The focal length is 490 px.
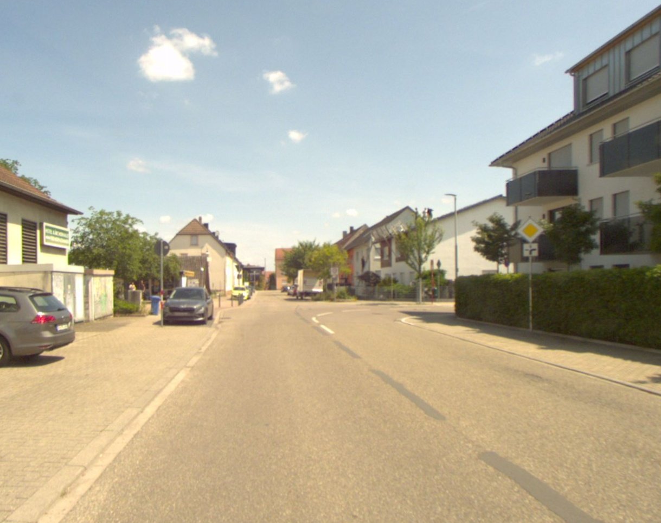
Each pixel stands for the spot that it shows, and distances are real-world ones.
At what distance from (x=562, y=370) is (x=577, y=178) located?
51.2ft

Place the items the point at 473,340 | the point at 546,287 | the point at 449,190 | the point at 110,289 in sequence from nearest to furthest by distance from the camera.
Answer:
the point at 473,340
the point at 546,287
the point at 110,289
the point at 449,190

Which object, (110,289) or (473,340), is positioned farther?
(110,289)

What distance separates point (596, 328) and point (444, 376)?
23.7ft

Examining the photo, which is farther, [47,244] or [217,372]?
[47,244]

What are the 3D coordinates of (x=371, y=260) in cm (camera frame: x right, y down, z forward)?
(441, 13, 6384)

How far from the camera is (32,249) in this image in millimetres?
18212

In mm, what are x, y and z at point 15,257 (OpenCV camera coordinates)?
(-11691, -169, 16671)

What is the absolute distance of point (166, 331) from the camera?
16770mm

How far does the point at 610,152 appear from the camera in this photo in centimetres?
1892

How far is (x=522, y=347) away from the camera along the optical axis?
529 inches

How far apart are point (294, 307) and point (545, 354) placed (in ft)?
60.7

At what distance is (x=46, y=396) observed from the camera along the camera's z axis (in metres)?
6.74

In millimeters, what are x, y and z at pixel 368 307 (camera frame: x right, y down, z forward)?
(2033, 2855, 30604)

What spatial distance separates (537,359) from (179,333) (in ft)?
35.1

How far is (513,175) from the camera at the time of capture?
25.6 m

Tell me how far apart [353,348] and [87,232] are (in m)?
22.7

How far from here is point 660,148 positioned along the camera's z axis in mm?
16804

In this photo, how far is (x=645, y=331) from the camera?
41.0 ft

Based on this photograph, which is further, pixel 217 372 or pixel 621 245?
pixel 621 245

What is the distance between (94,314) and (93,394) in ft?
43.3

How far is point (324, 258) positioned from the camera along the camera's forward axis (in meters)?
44.7

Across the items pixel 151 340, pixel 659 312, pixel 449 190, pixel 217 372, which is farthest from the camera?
pixel 449 190
